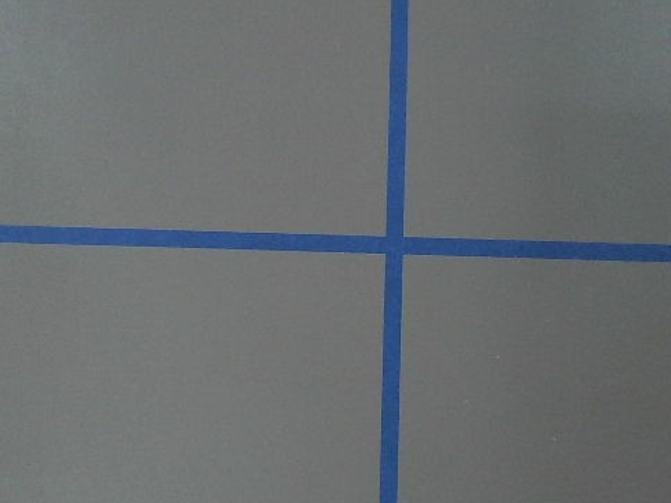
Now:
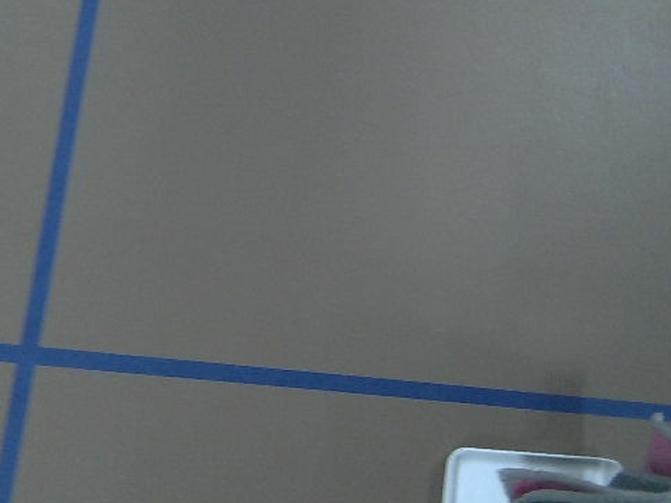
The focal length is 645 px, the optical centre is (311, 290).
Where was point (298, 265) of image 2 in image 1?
[651, 136]
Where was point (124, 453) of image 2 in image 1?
[497, 334]
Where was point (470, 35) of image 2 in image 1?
out of view
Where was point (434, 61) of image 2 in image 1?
out of view
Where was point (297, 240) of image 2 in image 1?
[647, 110]
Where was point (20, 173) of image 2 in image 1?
[367, 70]
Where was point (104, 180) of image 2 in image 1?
[448, 68]
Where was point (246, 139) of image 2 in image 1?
[584, 11]
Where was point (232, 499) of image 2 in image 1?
[607, 374]
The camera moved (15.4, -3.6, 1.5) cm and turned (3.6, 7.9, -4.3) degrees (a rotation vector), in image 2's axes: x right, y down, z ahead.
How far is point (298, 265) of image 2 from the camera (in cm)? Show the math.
In image 1: (651, 136)
Lens distortion: small
Without the rotation = (651, 136) rotated by (-3.6, -7.9, 4.3) degrees = (550, 207)
Shift in x = 550 - 298 = 252 px
Pixels from centre = 550 - 311 = 239 px
Depth = (focal length · move right - pixels from centre · move ahead) / shift = (645 · 15.4 - 239 · 1.5) / 252 = (9933 - 358.5) / 252 = 9574.5 / 252 = 38.0 cm
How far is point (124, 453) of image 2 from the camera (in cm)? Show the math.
In image 1: (497, 334)
Lens distortion: small
Without the rotation = (497, 334) rotated by (-3.6, -7.9, 4.3) degrees = (400, 383)
Shift in x = 400 - 124 = 276 px
Pixels from centre = 400 - 311 = 89 px
Depth = (focal length · move right - pixels from centre · move ahead) / shift = (645 · 15.4 - 89 · 1.5) / 276 = (9933 - 133.5) / 276 = 9799.5 / 276 = 35.5 cm
